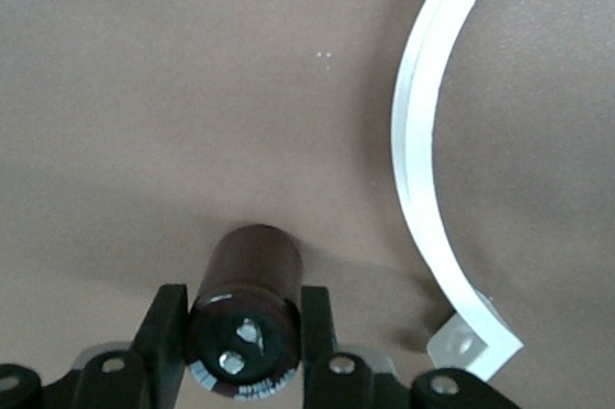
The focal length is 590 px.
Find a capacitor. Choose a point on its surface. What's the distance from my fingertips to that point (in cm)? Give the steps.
Where the fingertips would meet: at (242, 342), depth ≈ 16.4 cm
Capacitor: at (246, 321), depth ≈ 14.2 cm
Ahead = object depth - fingertip depth = 14.2 - 16.4 = -2.2 cm
Right of the fingertips ≈ 0.2 cm
Down from the fingertips ≈ -1.4 cm
Straight-line distance = √(ahead² + right² + down²) = √((-2.2)² + 0.2² + (-1.4)²) = 2.6 cm
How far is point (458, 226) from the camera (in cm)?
18.4
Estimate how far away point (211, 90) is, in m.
0.179
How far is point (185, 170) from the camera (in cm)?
18.4
